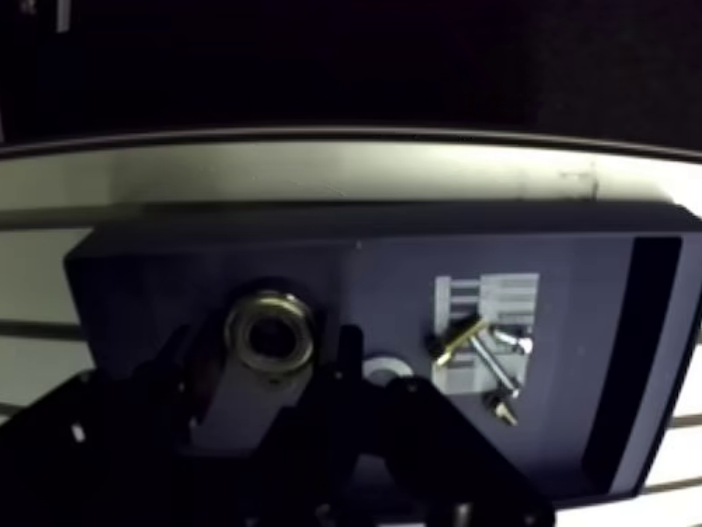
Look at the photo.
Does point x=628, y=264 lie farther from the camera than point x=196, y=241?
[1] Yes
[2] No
1
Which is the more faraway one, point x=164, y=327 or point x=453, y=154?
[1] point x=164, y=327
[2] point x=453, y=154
1
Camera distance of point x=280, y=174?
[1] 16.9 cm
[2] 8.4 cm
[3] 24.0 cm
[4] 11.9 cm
1
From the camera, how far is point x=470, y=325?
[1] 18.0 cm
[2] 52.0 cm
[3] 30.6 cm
1
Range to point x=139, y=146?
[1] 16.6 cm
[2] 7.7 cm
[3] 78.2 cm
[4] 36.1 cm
1
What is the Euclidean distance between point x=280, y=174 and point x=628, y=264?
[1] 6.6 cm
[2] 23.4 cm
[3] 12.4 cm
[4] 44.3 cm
3
